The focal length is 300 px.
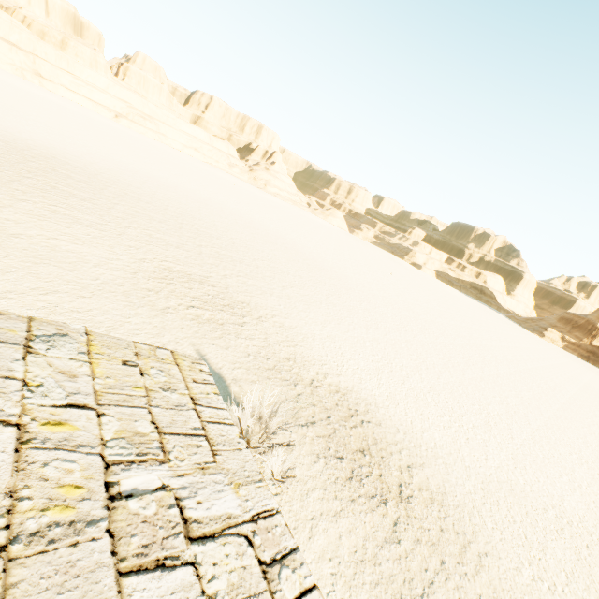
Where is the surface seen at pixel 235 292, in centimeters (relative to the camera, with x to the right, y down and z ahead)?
(-284, -31, 1327)

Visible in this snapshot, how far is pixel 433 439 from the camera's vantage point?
9.85 metres

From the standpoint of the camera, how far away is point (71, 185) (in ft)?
52.9

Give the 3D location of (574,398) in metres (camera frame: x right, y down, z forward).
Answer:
(24.21, 8.70, 26.39)

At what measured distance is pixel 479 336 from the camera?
33.2 m

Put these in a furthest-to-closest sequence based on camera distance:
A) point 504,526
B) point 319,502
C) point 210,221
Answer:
point 210,221
point 504,526
point 319,502

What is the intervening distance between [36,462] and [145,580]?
0.61 m

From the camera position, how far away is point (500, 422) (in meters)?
13.7

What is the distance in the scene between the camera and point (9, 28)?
58469 mm

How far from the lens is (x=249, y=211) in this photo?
3956 centimetres

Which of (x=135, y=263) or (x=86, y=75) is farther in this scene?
(x=86, y=75)

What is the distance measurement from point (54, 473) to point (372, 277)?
3645cm

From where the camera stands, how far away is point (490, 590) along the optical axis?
19.2ft

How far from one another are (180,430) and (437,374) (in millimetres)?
16272

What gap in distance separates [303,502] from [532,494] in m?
8.61

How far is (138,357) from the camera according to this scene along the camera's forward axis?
2119 mm

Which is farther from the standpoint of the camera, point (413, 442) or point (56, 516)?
point (413, 442)

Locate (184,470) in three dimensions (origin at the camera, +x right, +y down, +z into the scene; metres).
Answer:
(-0.61, 0.90, 1.58)

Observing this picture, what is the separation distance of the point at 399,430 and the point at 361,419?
4.65 feet

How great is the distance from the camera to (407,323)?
75.6 ft

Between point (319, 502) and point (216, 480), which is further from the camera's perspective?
point (319, 502)

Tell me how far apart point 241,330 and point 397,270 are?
56.5m

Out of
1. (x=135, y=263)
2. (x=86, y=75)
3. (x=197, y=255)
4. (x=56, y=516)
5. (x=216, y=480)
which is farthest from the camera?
(x=86, y=75)
